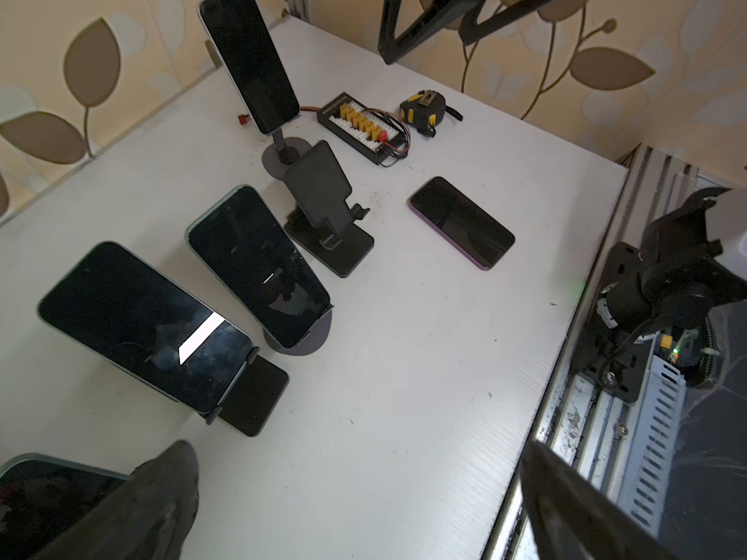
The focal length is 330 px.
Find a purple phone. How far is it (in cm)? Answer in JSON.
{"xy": [440, 203], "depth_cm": 46.9}
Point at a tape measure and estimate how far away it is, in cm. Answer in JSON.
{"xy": [424, 110], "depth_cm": 51.7}
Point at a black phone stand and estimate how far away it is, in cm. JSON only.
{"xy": [249, 403], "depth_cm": 35.1}
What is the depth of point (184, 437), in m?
0.343
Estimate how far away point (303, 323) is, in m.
0.334
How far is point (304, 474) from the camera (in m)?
0.329
